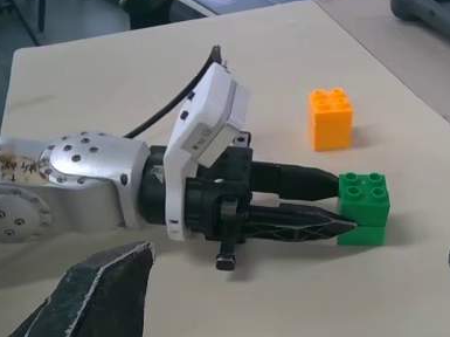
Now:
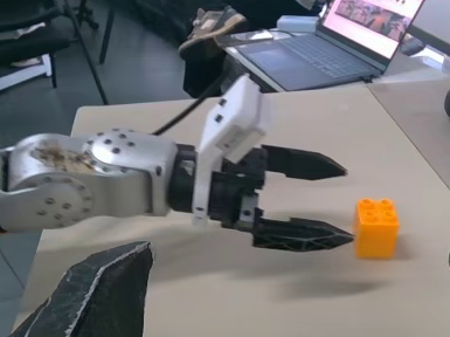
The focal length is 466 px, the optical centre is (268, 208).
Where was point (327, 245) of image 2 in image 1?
moved
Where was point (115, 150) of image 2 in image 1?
moved
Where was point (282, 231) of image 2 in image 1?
moved
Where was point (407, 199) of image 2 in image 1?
[361, 94]
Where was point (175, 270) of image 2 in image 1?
hidden
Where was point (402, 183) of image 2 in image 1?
[355, 81]
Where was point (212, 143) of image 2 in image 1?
moved
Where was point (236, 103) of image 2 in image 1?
moved
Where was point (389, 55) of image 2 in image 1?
out of view
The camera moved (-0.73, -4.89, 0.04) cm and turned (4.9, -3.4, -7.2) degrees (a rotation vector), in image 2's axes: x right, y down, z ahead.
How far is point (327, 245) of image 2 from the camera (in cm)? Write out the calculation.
Match in image 1: it moved, so can't triangulate
Depth by eye: about 35.3 cm
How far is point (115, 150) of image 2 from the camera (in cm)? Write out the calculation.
Match in image 1: it moved, so can't triangulate
Depth by eye: about 33.1 cm
